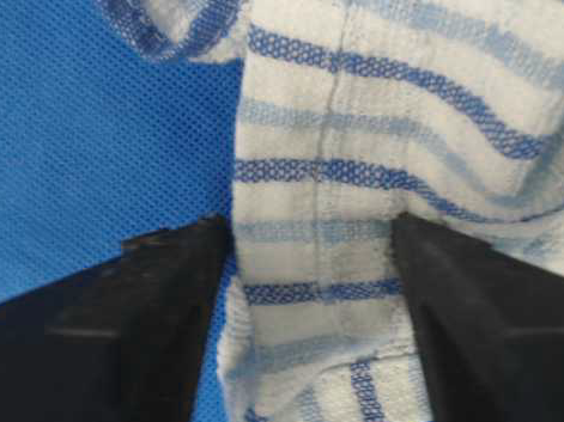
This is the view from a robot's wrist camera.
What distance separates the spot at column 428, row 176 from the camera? About 0.160 meters.
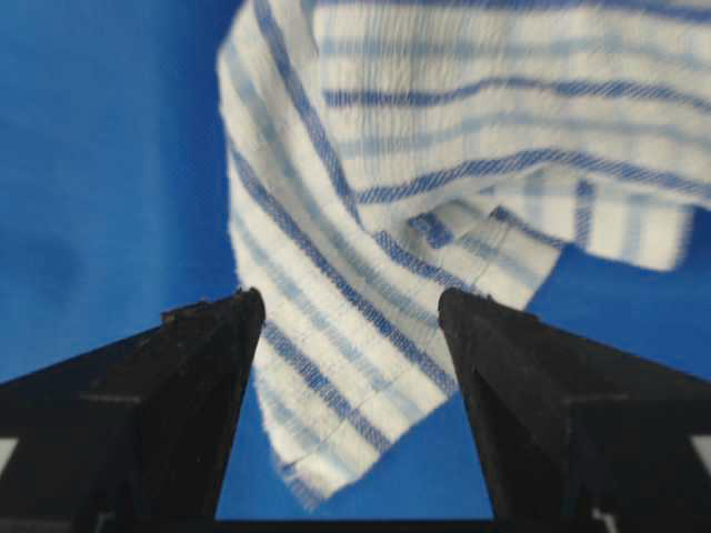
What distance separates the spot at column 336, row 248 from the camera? About 0.224 meters.
